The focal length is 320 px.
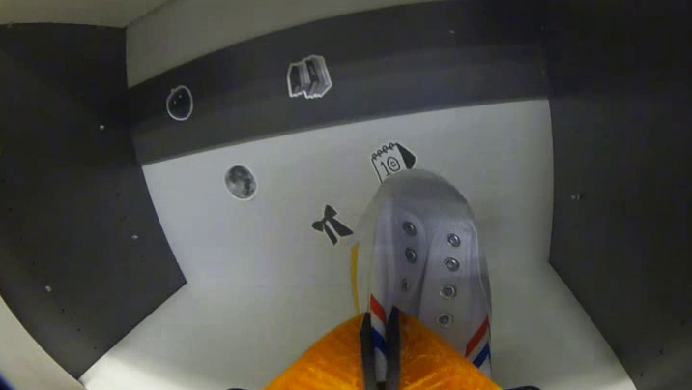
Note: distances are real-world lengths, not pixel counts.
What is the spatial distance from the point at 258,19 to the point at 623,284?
0.426m

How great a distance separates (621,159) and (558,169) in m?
0.114

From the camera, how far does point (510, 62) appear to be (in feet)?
0.775

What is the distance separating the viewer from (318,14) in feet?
0.844

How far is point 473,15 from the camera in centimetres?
22.8

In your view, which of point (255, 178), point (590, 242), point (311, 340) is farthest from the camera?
point (255, 178)

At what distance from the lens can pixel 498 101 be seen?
252 millimetres

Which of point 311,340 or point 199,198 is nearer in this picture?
point 311,340

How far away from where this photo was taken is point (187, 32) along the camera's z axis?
0.943 feet

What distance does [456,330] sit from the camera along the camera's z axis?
0.446ft

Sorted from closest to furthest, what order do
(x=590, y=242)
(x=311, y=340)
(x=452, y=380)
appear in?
(x=452, y=380), (x=590, y=242), (x=311, y=340)

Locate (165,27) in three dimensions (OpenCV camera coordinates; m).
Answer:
(-0.242, -0.238, 0.290)

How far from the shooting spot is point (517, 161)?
0.878 ft

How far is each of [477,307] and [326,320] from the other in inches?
7.75

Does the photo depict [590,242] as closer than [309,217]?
Yes

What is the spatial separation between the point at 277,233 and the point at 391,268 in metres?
0.228

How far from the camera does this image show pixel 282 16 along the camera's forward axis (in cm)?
26.4

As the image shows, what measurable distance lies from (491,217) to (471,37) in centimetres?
20.8

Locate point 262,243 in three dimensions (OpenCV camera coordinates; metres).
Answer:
(-0.102, 0.066, 0.358)

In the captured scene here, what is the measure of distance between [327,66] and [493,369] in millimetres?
336

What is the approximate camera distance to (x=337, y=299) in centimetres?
33.5

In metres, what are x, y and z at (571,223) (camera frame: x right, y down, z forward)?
(0.210, 0.033, 0.230)

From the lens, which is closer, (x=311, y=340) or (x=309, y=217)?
(x=311, y=340)
